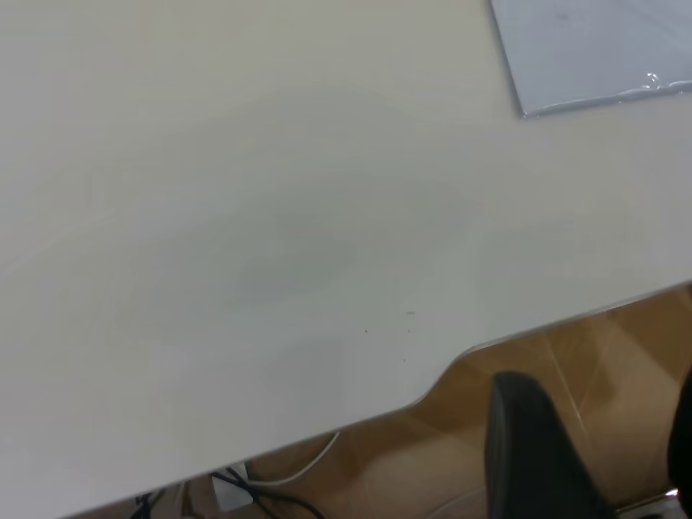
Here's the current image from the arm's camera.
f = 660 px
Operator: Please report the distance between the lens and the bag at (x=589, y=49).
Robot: About 53.0 centimetres.
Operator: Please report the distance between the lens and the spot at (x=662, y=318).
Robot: About 132.1 centimetres.
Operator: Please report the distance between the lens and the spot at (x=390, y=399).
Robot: About 44.7 centimetres.
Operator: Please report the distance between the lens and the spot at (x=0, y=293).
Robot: About 47.1 centimetres.
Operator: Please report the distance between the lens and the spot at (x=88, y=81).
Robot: About 52.5 centimetres.
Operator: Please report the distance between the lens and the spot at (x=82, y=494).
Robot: About 42.7 centimetres.
